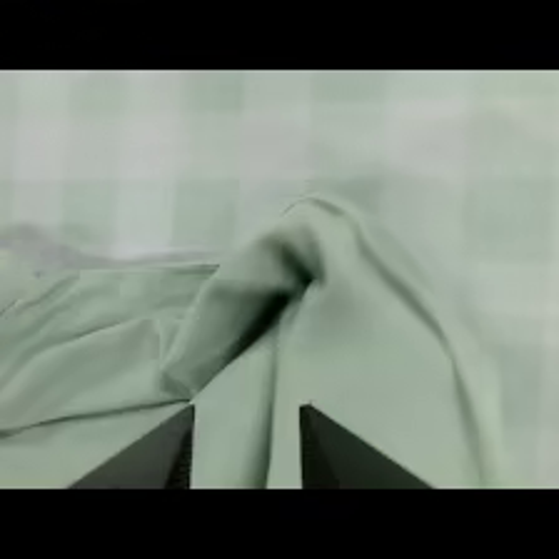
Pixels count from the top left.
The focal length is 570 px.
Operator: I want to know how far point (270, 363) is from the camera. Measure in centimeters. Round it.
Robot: The z-distance from the camera to point (270, 363) is 27 centimeters.
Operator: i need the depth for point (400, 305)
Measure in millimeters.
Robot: From the viewpoint of this photo, point (400, 305) is 266 millimeters away.
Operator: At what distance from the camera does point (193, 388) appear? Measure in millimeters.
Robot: Point (193, 388) is at a depth of 290 millimeters.
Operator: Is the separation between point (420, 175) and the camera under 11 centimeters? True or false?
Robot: False
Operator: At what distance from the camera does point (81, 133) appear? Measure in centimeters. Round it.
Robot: The z-distance from the camera to point (81, 133) is 35 centimeters.
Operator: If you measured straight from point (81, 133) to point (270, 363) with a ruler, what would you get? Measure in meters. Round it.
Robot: The distance of point (81, 133) from point (270, 363) is about 0.19 meters.
